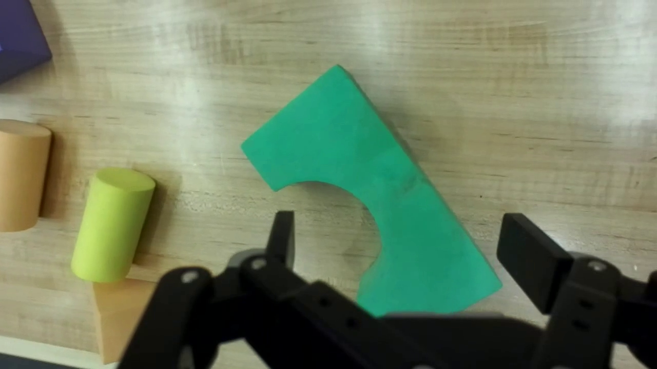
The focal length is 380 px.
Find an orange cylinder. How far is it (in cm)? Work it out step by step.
Pixel: (20, 175)
Edge pixels: (26, 122), (26, 229)
Size in the image = 229 - 122 = 107 px
Physical size ~ 8.3 cm
Depth = focal length * physical size / size in the image = 380 * 8.3 / 107 = 29.5 cm
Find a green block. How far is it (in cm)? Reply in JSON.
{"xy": [405, 205], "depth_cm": 21.2}
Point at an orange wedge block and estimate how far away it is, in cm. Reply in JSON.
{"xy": [120, 313], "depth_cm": 26.1}
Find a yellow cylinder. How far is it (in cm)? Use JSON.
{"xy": [114, 226], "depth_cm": 26.2}
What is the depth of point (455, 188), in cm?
24.3
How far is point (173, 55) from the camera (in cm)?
26.6
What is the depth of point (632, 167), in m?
0.220
